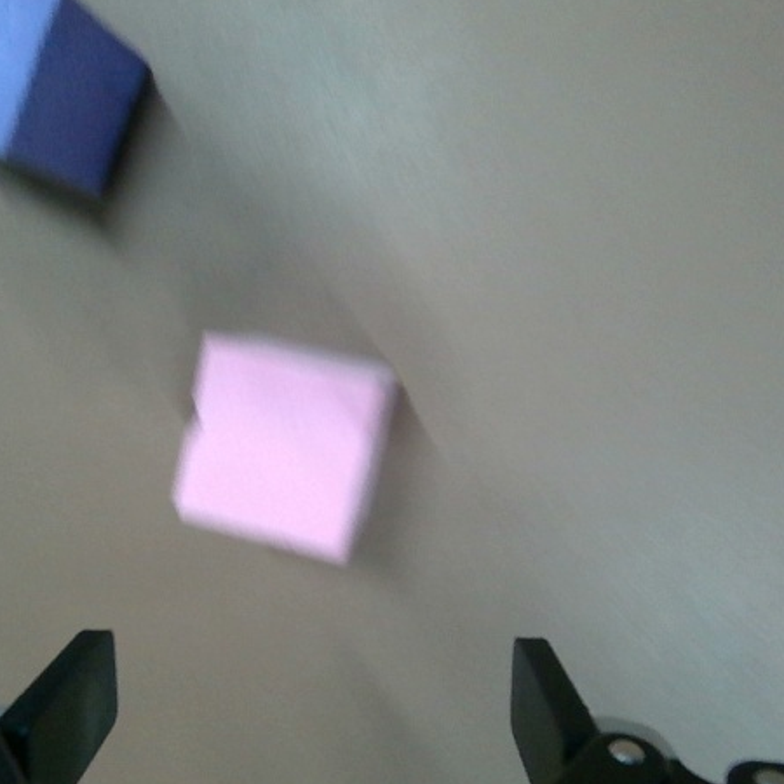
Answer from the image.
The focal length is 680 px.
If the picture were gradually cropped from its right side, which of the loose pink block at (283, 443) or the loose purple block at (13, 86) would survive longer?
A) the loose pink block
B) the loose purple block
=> B) the loose purple block
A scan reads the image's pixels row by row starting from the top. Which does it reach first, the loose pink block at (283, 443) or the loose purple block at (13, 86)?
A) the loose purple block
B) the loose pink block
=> A) the loose purple block
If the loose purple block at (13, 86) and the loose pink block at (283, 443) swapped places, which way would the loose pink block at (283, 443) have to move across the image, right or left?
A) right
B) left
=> B) left
